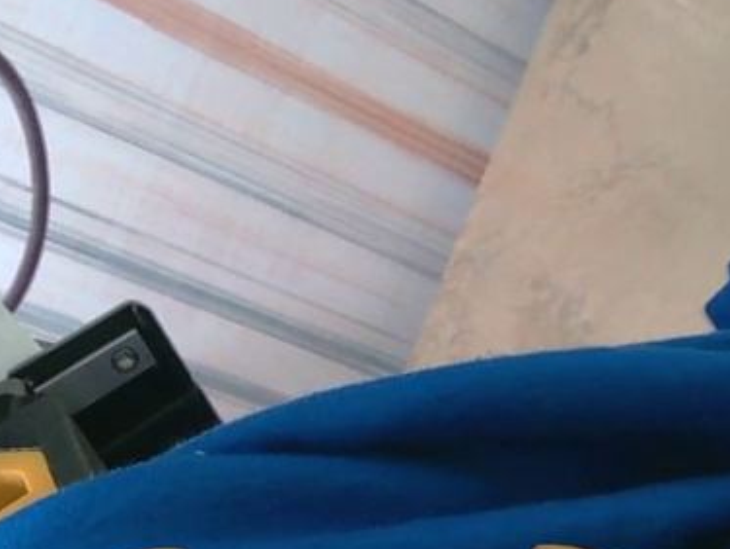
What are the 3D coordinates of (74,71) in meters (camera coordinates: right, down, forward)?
(-0.253, -0.177, 0.670)

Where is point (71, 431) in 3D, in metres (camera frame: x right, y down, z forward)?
(-0.052, 0.028, 0.135)

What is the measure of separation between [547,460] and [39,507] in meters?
0.074

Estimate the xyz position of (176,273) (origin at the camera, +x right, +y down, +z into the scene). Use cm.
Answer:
(-17.5, -0.1, 71.0)

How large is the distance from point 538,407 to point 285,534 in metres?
0.041

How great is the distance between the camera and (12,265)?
2.184ft

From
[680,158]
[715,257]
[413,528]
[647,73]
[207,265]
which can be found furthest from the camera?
[207,265]

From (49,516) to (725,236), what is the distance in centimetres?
40.3

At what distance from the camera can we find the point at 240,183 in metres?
0.723

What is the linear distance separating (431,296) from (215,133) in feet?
0.884

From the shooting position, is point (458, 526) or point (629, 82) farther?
point (629, 82)

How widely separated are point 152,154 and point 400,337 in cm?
29.9

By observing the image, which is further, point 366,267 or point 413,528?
point 366,267

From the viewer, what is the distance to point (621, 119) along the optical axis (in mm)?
555

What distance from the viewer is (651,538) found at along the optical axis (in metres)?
0.110

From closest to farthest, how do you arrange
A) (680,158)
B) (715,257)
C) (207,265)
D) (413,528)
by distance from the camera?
1. (413,528)
2. (715,257)
3. (680,158)
4. (207,265)

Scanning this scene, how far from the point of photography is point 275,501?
4.11 inches

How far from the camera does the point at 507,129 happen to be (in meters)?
0.718

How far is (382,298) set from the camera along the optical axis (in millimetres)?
775

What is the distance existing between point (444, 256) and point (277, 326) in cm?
18.7

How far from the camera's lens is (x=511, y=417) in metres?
0.113

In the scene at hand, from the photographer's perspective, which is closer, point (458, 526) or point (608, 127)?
point (458, 526)

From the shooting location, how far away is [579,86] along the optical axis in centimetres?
62.9
